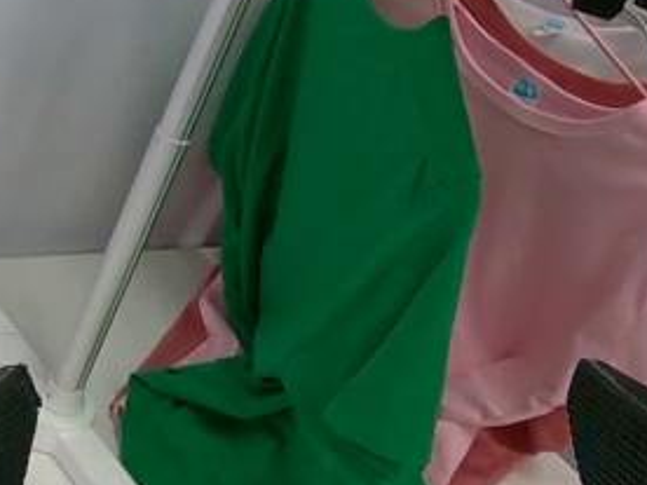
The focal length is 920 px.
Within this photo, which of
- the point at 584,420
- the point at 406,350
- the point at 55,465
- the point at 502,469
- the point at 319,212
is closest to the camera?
the point at 584,420

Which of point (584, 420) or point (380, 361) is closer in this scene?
point (584, 420)

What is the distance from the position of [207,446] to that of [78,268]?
10.66 inches

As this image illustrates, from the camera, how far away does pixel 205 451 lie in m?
0.683

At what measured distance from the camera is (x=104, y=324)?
2.085ft

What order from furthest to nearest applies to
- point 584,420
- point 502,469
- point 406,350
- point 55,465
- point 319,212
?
point 502,469
point 319,212
point 55,465
point 406,350
point 584,420

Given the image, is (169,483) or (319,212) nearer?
(169,483)

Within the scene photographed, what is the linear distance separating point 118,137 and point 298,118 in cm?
20.3

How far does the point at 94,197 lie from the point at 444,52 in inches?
16.56

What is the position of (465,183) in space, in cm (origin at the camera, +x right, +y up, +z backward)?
(8.8, 3.6, -57.4)

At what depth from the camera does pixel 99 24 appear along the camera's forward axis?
789 millimetres

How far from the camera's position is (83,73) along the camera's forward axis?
0.807m

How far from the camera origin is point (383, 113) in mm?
670

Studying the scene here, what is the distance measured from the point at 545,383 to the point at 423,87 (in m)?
0.297

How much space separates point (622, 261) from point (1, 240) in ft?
1.822

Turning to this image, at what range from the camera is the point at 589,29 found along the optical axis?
0.867 m

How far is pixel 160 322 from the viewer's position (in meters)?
0.853

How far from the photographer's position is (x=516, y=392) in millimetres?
798

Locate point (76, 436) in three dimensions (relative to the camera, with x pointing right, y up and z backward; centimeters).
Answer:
(-18.0, -14.2, -65.9)

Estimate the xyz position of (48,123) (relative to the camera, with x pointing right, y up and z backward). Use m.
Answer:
(-0.245, 0.106, -0.814)

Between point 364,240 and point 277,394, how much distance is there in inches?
6.62

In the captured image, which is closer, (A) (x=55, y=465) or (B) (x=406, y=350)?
(B) (x=406, y=350)

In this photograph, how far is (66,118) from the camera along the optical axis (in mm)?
823
